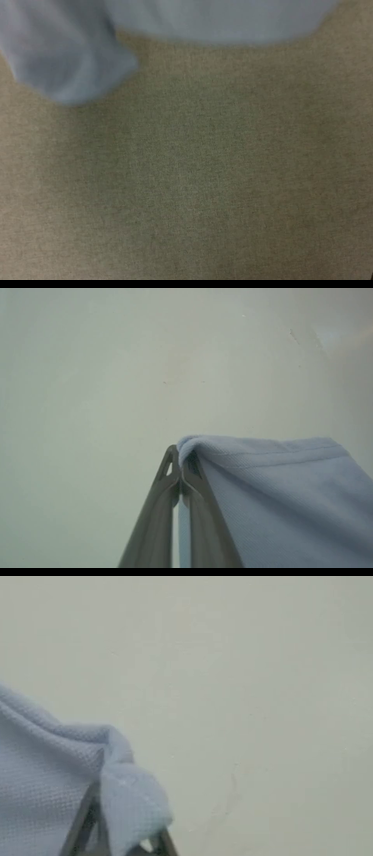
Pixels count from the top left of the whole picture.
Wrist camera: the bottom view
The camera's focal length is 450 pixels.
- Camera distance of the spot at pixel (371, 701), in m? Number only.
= 0.27
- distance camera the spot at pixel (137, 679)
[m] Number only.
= 0.23
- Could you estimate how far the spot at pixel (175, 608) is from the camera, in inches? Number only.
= 9
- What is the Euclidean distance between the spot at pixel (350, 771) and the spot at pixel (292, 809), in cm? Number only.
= 4
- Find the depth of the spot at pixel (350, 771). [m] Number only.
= 0.27
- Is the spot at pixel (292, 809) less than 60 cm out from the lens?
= Yep.
